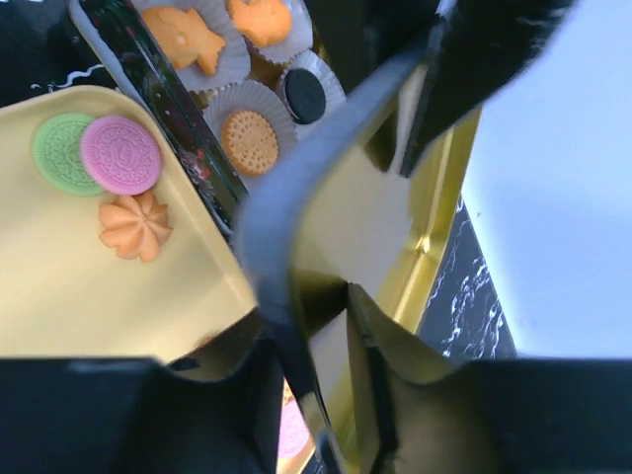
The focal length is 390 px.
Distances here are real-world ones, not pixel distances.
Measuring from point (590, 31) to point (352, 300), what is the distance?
1.558 feet

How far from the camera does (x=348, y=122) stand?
0.09 metres

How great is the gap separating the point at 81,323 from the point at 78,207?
63 mm

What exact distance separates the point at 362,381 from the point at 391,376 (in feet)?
0.07

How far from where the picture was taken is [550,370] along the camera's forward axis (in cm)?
3.3

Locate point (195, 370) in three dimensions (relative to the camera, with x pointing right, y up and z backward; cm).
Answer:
(-2.2, -2.3, -6.9)

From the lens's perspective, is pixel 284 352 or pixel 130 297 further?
pixel 130 297

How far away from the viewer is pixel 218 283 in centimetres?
27.2

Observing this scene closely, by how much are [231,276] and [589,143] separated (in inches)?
18.72

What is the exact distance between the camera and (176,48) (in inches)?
9.38

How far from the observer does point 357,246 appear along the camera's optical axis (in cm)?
14.8

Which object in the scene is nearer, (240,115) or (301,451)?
(240,115)

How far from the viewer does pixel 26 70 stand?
19.9cm

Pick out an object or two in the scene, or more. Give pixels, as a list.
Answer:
- gold lid [395, 247]

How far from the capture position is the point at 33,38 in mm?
202

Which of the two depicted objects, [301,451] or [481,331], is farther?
[481,331]

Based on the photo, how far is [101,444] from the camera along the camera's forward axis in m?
0.03

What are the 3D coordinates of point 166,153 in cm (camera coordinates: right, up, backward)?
(-9.5, 5.4, -23.9)
